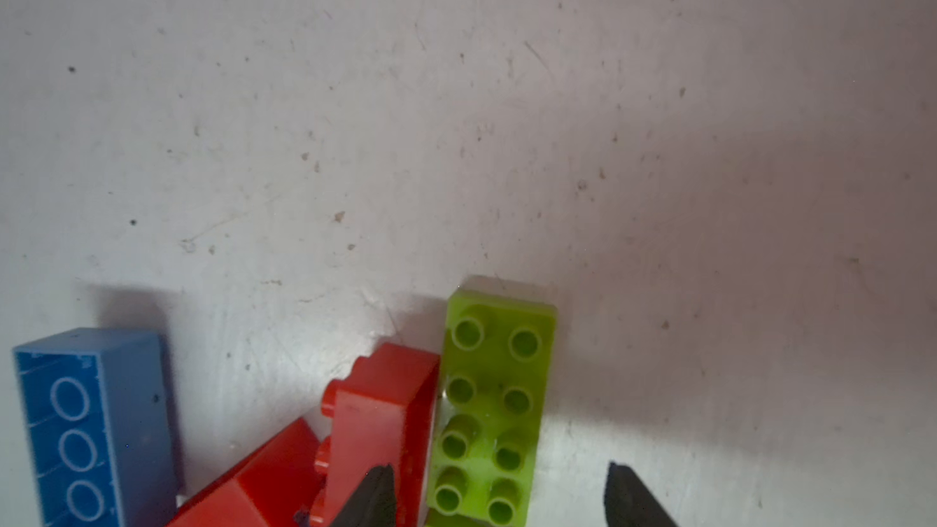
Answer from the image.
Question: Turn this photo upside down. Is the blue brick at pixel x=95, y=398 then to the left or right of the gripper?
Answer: Right

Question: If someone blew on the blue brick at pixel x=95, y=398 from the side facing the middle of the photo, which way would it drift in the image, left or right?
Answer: Left

